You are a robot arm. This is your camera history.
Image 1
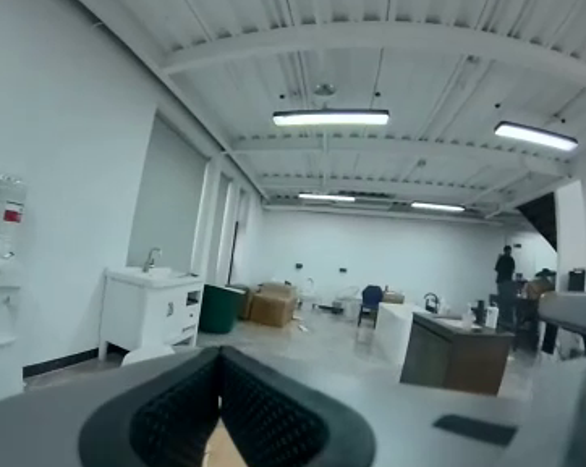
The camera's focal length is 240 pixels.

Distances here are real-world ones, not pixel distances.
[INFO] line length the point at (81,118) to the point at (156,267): 5.5 feet
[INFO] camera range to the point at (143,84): 5.7 feet
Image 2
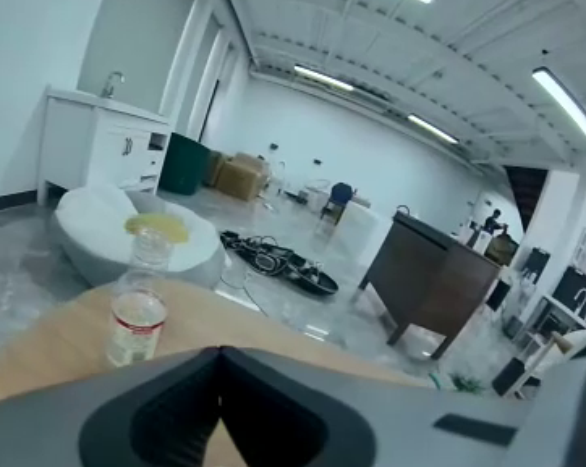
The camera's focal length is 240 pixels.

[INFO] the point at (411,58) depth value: 10.1 feet
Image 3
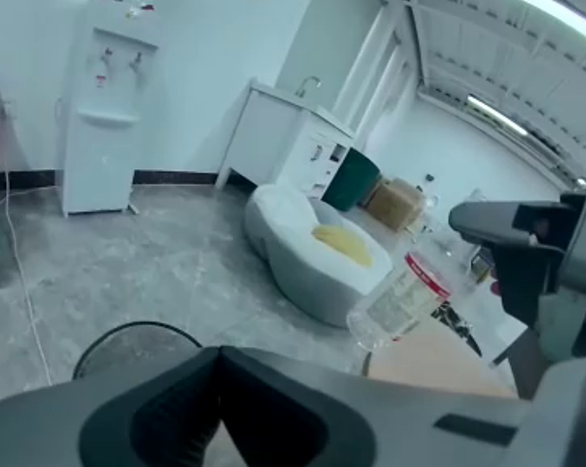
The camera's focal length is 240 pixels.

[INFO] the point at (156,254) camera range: 2.8 feet
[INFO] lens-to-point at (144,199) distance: 3.6 feet
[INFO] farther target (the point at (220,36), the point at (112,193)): the point at (220,36)
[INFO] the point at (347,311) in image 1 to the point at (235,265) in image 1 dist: 9.0 feet
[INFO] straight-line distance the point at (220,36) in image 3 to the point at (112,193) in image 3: 3.3 feet
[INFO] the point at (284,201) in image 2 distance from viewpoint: 16.5 feet
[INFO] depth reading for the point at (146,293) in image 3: 2.2 feet
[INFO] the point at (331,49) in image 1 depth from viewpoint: 6.0 feet
